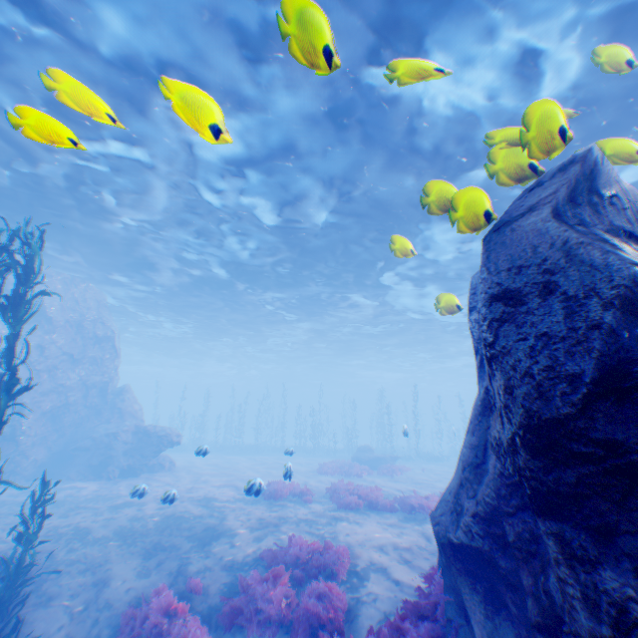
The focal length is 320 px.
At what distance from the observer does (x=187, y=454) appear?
3303 cm

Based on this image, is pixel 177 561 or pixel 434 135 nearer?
pixel 177 561

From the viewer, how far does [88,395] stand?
21.6 meters

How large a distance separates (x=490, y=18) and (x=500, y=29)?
0.42m

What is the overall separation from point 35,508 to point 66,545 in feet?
10.7

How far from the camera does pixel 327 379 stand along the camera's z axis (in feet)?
234

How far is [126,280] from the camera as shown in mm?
22750

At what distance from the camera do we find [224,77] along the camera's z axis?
357 inches

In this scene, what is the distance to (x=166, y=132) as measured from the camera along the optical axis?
1086 centimetres

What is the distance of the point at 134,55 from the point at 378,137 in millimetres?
7399

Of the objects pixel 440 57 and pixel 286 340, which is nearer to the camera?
pixel 440 57

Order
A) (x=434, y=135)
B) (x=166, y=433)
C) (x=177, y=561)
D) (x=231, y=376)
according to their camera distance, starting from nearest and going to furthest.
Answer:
(x=177, y=561) < (x=434, y=135) < (x=166, y=433) < (x=231, y=376)

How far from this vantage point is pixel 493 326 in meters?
3.35

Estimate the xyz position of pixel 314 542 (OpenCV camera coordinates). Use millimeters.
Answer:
(-128, 6396, 9117)

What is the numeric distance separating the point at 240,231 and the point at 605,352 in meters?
16.1

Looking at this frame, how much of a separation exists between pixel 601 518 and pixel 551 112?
3653mm

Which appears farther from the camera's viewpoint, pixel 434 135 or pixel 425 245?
pixel 425 245

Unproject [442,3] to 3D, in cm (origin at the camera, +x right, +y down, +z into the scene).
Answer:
(284, -728, 736)

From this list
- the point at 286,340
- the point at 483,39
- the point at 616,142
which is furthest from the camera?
the point at 286,340

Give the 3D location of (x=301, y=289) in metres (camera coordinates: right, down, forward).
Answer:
(-1.28, -2.16, 23.45)

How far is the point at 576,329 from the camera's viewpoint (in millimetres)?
2637

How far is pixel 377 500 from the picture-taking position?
13.7 m

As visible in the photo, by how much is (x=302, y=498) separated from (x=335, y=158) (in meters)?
14.7
